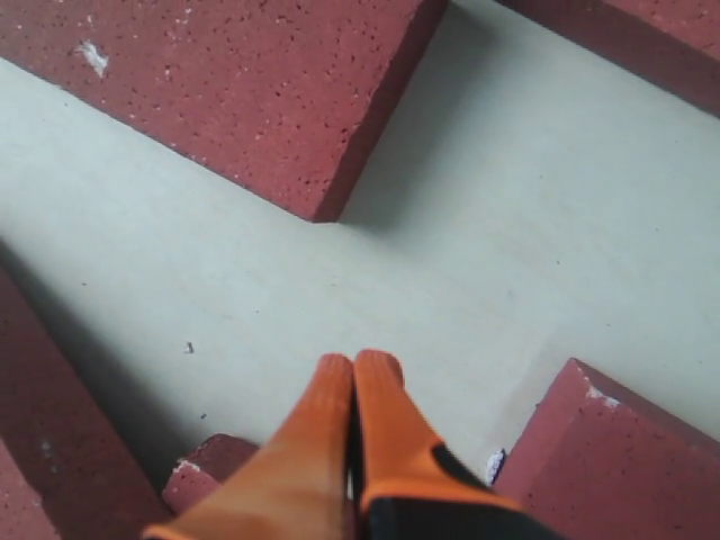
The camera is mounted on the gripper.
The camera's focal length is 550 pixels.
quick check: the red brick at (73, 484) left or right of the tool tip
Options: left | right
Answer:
left
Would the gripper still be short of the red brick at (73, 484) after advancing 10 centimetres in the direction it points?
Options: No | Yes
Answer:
No
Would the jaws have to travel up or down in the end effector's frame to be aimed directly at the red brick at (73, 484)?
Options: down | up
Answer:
down
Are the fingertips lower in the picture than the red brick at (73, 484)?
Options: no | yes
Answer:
no
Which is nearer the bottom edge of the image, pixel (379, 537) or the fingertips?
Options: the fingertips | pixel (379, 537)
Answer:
pixel (379, 537)
